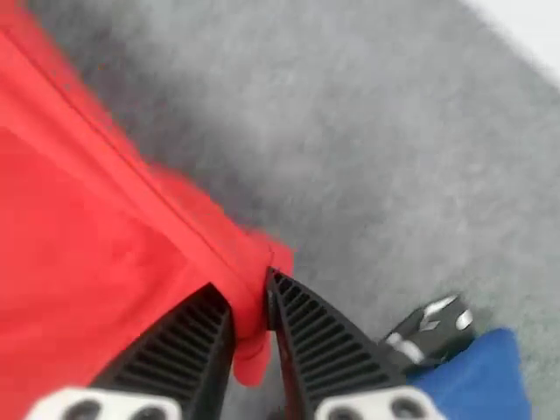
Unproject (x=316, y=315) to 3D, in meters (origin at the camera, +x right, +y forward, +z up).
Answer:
(0.008, 0.107, -0.029)

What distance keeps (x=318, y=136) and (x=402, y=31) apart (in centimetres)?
11.0

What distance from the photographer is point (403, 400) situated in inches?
2.94

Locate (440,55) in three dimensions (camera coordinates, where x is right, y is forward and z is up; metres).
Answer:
(0.116, 0.301, 0.118)

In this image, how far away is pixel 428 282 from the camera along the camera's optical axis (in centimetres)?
28.1

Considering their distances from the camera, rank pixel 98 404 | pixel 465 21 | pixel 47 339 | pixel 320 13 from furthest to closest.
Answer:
pixel 465 21 > pixel 320 13 > pixel 47 339 > pixel 98 404

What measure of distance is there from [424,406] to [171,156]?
0.178m

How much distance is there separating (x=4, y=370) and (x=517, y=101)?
390 millimetres

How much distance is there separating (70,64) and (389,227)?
210 millimetres

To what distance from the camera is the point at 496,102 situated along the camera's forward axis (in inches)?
12.73

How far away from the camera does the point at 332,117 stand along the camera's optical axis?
257 mm

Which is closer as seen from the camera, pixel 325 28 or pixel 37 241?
pixel 37 241

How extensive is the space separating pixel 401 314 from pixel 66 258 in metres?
0.205

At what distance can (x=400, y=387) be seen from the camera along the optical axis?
79 millimetres

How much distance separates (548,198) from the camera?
343 mm

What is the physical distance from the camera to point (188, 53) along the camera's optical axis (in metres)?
0.221

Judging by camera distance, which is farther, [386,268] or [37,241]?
[386,268]

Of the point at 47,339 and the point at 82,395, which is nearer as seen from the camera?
the point at 82,395

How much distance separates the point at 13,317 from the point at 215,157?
0.393 feet

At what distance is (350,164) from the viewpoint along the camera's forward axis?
26.0 centimetres

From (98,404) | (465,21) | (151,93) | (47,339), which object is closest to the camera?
(98,404)

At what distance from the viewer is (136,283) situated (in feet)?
0.589

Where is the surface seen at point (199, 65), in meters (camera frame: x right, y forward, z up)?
(-0.050, 0.223, 0.082)
